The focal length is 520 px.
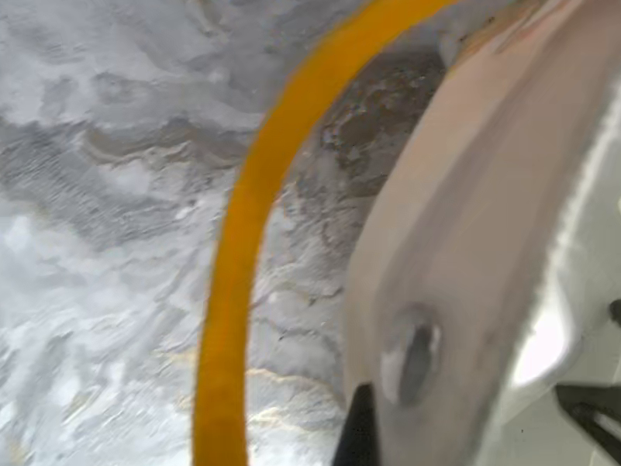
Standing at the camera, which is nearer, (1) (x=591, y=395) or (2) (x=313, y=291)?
(1) (x=591, y=395)

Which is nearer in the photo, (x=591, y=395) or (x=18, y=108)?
(x=591, y=395)

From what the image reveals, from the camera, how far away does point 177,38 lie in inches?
11.19

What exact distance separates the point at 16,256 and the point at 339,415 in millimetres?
177

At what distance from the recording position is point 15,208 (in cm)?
27.7

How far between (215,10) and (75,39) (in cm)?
7.0

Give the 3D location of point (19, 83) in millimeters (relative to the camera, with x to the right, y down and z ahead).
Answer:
(-139, -71, 274)

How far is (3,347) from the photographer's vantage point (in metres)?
0.281

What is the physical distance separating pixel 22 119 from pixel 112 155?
43 millimetres

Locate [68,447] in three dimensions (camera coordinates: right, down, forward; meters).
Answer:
(-0.107, 0.088, 0.287)

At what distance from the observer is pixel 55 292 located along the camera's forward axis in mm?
282

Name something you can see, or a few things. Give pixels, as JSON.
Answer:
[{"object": "yellow handle", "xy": [243, 246]}]

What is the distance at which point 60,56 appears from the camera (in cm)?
27.6

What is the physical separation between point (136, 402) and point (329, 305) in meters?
0.102

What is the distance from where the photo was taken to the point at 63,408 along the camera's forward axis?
0.939 ft

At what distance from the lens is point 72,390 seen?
0.939 ft

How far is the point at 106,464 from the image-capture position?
291 mm
